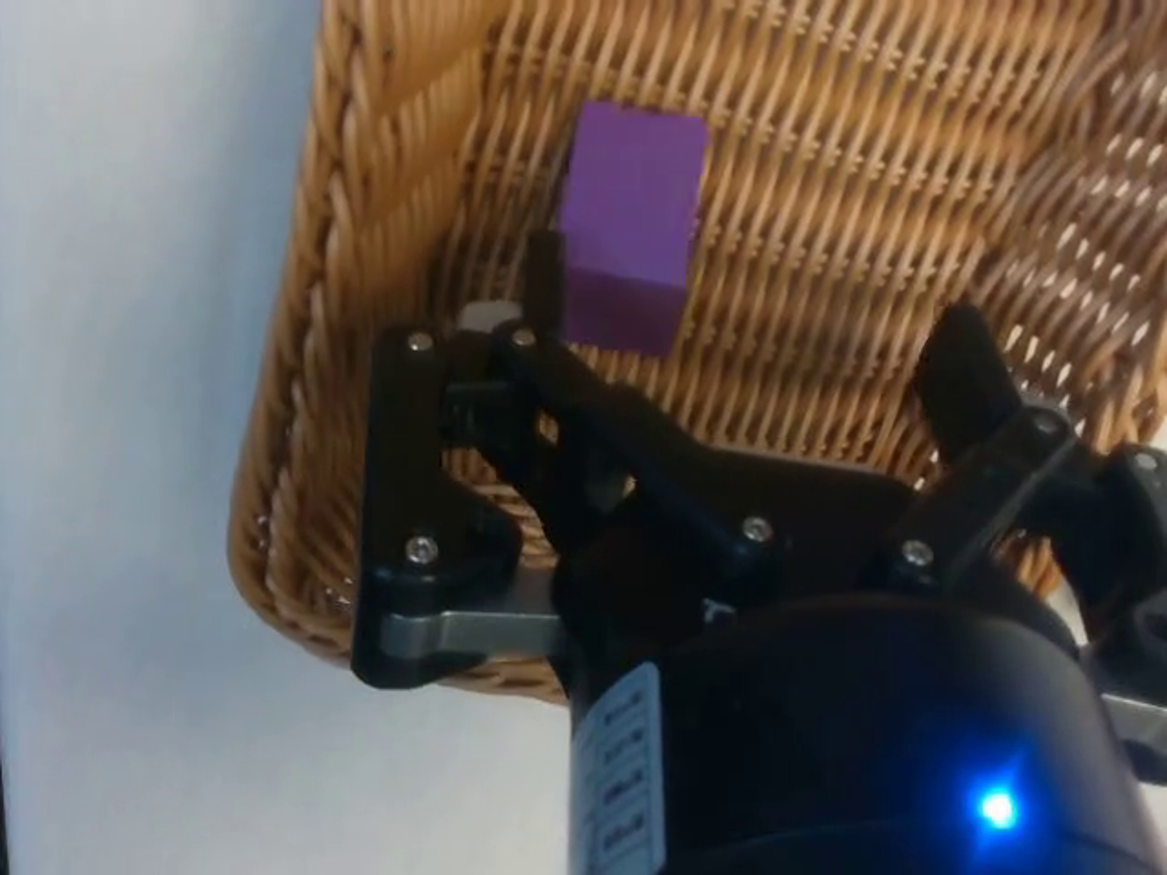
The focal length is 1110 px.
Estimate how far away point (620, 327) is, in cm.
26.7
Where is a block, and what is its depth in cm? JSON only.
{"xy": [628, 225], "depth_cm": 24.5}
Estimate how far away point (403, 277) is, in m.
0.260
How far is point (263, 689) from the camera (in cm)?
37.4
